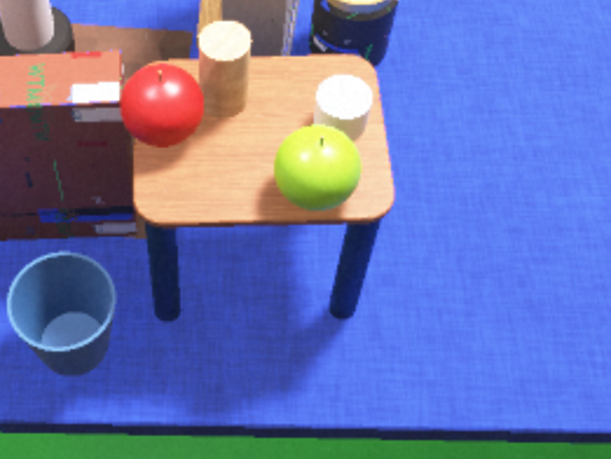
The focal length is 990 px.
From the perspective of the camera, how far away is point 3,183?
2.612ft

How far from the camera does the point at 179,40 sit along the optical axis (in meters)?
1.012

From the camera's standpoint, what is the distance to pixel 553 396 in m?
0.852

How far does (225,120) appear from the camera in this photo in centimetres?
75.0

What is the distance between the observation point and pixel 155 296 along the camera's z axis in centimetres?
81.5

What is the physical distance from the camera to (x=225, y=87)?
2.360ft

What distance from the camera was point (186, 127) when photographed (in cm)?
70.3

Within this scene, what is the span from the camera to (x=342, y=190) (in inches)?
26.89
